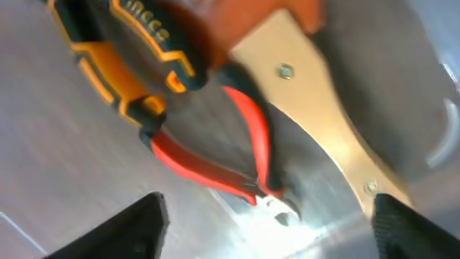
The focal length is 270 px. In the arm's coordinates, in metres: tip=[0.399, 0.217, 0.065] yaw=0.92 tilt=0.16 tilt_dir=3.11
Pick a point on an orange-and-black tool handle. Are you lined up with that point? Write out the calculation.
Orange-and-black tool handle: at (144, 24)
Spot straight below the gripper: (278, 129)
Gap right in the image ~ -0.060 m
Gap up in the image ~ 0.061 m
Image right, in the arm's axes = (cos(yaw), sin(yaw)) = (cos(0.92), sin(0.92)) = (0.606, 0.796)
Image up, in the arm's axes = (-sin(yaw), cos(yaw)) = (-0.796, 0.606)
Move = gap right * image right + gap up * image up = -0.060 * (0.606, 0.796) + 0.061 * (-0.796, 0.606) = (-0.085, -0.011) m
Target = tip + move = (0.399, 0.217) + (-0.085, -0.011) = (0.314, 0.206) m
Distance to move = sqrt((-0.085)**2 + (-0.011)**2) = 0.086 m
Lined up (within 0.02 m)? 0.086 >= 0.02, so no
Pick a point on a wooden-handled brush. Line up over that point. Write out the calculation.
Wooden-handled brush: at (323, 125)
Spot straight below the gripper: (278, 129)
Gap right in the image ~ 0.024 m
Gap up in the image ~ 0.012 m
Image right, in the arm's axes = (cos(yaw), sin(yaw)) = (cos(0.92), sin(0.92)) = (0.606, 0.796)
Image up, in the arm's axes = (-sin(yaw), cos(yaw)) = (-0.796, 0.606)
Move = gap right * image right + gap up * image up = 0.024 * (0.606, 0.796) + 0.012 * (-0.796, 0.606) = (0.005, 0.026) m
Target = tip + move = (0.399, 0.217) + (0.005, 0.026) = (0.404, 0.243) m
Distance to move = sqrt(0.005**2 + 0.026**2) = 0.026 m
Lined up before the move (within 0.02 m)? 0.026 >= 0.02, so no
